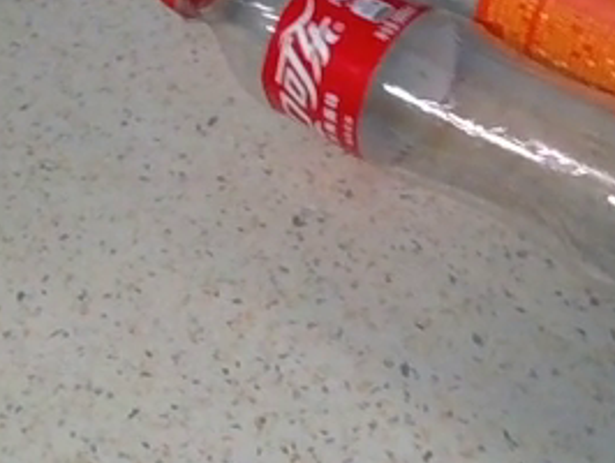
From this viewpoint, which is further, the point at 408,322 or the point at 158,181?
the point at 158,181

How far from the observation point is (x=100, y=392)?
333 mm

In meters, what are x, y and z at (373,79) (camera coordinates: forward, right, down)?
(0.301, 0.022, -0.051)

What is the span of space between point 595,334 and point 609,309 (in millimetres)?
10

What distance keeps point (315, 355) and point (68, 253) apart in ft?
0.370

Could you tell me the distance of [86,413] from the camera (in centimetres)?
33.0

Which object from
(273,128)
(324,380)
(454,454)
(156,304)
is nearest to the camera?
(454,454)

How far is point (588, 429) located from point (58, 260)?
8.13 inches

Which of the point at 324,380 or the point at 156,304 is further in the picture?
the point at 156,304

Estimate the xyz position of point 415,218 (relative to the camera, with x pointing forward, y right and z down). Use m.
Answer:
(0.337, 0.039, -0.005)

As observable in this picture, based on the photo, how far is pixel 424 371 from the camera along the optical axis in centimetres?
31.0

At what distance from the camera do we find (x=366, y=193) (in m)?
0.348

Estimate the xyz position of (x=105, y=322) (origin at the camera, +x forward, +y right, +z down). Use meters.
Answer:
(0.346, -0.077, 0.034)

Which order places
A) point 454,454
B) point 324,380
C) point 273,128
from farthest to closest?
point 273,128 → point 324,380 → point 454,454

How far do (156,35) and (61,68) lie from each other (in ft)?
0.155

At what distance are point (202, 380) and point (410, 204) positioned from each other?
0.099 m

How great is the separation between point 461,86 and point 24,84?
0.719ft

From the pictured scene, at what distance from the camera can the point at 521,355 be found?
0.305 m

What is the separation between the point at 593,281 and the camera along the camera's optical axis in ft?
1.019

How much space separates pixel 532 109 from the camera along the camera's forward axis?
29.1cm

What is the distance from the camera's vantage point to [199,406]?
32.2 centimetres

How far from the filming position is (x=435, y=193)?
328 millimetres

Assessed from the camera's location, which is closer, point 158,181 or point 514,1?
point 514,1
